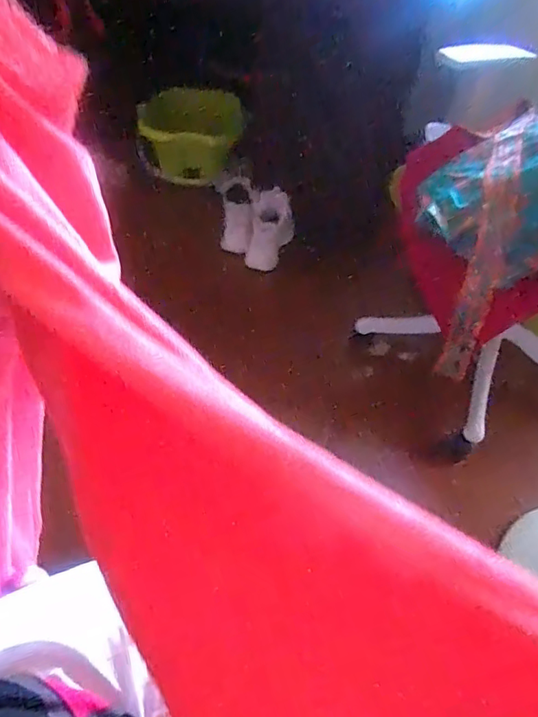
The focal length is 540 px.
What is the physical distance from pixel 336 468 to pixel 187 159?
64.27 inches

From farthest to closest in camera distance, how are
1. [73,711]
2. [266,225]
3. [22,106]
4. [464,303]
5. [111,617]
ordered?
[266,225] → [464,303] → [111,617] → [73,711] → [22,106]

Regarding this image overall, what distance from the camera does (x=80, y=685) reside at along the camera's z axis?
13.11 inches

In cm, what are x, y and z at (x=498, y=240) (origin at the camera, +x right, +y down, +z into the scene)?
(37.3, -19.5, 90.1)

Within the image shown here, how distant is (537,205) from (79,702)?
888 mm

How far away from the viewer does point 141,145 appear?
1590mm

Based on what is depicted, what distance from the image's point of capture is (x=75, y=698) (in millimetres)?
327

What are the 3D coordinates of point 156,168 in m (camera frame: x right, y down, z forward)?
(-0.359, -0.605, 1.667)

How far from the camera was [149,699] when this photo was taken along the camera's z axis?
356 millimetres

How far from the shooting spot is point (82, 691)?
33.0 cm

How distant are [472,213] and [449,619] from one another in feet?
2.859

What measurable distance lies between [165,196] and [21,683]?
5.017ft

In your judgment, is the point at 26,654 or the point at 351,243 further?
the point at 351,243

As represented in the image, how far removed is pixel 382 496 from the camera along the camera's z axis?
0.625 ft

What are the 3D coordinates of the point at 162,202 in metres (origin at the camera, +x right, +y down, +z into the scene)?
(-0.335, -0.491, 1.649)

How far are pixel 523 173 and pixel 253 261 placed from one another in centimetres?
82.3

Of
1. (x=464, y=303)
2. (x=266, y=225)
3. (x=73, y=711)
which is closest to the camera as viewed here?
(x=73, y=711)

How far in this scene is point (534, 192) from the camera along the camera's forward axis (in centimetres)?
88.3

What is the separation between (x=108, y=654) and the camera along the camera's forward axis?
0.350 meters

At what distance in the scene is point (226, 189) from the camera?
158.3cm

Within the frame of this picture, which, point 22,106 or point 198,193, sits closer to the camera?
point 22,106

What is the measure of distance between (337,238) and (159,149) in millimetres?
616

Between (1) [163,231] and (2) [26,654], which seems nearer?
(2) [26,654]
